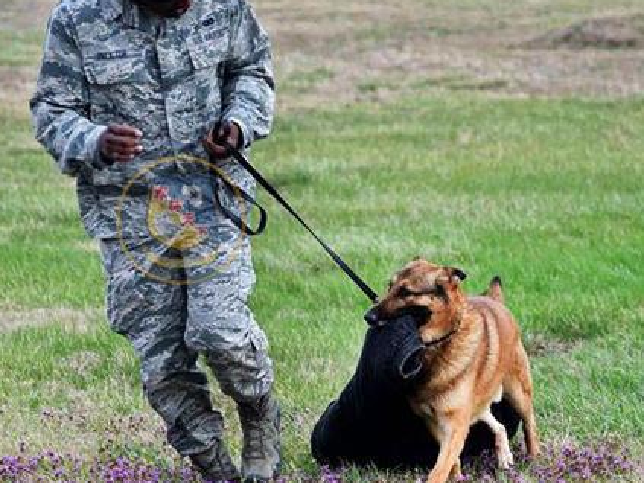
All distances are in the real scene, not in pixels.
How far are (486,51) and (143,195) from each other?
50.1 m

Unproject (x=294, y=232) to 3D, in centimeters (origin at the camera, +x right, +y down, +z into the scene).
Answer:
(-25, -8, 2812)

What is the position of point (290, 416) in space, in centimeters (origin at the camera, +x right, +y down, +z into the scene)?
(-17, 94, 1640)

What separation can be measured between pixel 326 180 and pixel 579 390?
16.4m

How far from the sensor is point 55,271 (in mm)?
24881

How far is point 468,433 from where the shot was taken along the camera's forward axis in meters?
13.8

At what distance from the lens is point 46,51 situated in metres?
13.0

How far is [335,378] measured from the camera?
18.0 m

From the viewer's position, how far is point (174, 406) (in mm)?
13670

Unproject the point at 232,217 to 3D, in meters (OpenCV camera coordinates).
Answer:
(-0.39, -0.11, 13.26)

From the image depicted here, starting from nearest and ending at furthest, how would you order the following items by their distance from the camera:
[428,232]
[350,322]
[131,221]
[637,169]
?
[131,221] → [350,322] → [428,232] → [637,169]

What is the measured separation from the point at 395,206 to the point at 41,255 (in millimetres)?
4666

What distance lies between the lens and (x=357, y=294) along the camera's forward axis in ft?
74.9

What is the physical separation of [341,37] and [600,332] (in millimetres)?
51933

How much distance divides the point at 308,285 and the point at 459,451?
408 inches

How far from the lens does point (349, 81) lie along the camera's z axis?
53.4 m

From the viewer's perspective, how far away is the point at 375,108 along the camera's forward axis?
150 feet

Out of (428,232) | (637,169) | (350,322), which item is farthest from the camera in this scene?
(637,169)

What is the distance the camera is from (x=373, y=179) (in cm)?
3332

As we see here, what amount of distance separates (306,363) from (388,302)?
19.0ft

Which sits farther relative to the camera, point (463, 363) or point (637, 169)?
point (637, 169)

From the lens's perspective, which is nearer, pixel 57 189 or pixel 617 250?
pixel 617 250
